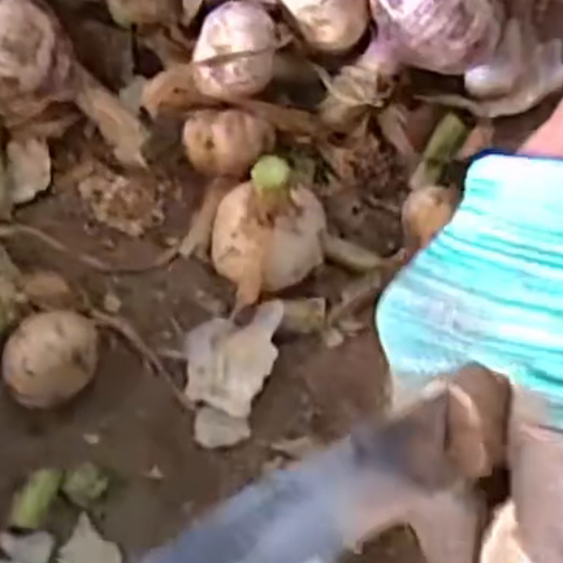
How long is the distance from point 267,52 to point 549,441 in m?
0.260

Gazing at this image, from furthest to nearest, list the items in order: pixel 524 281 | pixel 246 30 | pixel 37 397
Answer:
1. pixel 246 30
2. pixel 37 397
3. pixel 524 281

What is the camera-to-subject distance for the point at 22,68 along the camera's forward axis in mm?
404

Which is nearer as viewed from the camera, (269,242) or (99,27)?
(269,242)

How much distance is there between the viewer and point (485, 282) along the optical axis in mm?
224

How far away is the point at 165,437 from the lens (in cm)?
40.2

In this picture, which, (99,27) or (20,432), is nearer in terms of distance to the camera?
(20,432)

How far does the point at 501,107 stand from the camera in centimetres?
46.7

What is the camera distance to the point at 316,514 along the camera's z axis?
201mm

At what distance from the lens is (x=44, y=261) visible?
43.1 centimetres

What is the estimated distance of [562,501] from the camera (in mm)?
209

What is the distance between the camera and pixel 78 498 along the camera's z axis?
0.387 m

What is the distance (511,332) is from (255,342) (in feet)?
0.664

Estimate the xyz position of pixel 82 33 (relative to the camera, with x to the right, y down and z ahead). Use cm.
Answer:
(-10.5, -13.1, 45.1)

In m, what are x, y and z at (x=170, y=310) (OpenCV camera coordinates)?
(-0.055, 0.014, 0.426)

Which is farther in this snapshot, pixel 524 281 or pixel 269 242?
pixel 269 242

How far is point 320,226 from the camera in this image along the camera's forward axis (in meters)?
0.413

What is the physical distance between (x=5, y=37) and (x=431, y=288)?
269mm

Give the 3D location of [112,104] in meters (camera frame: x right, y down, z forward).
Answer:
(-0.085, -0.089, 0.430)

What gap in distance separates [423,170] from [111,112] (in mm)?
162

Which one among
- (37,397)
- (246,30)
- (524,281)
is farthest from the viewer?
(246,30)

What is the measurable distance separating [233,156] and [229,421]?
126mm
